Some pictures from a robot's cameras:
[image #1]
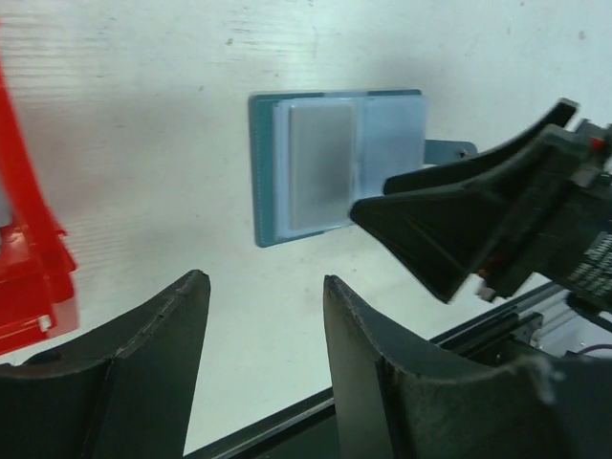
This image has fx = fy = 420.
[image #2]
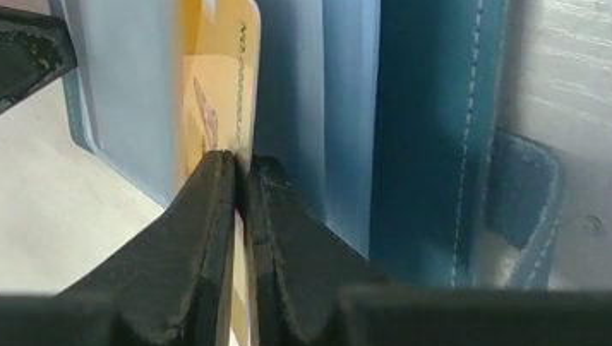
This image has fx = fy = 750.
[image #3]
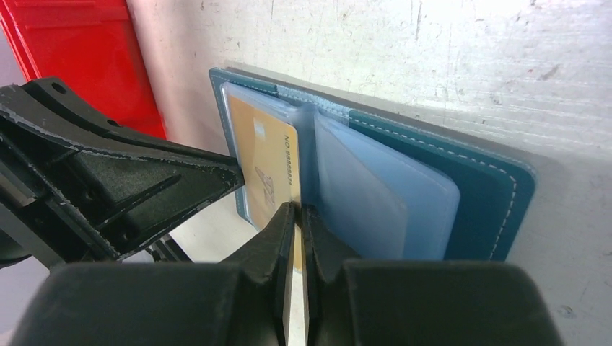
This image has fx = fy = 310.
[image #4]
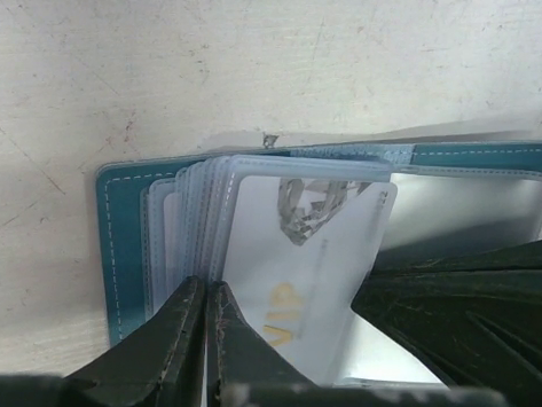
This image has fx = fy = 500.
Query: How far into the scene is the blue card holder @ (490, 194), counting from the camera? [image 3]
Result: around 8.9 cm
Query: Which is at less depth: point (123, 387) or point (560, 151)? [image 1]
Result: point (123, 387)
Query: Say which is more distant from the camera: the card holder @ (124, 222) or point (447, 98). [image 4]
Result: point (447, 98)
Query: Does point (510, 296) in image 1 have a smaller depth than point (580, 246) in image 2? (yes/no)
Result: no
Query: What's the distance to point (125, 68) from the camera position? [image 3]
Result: around 26.9 cm
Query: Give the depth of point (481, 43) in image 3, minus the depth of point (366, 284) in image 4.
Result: -9.0 cm
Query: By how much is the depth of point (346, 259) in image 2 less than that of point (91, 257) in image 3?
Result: 7.7 cm
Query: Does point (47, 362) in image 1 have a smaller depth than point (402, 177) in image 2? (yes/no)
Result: yes
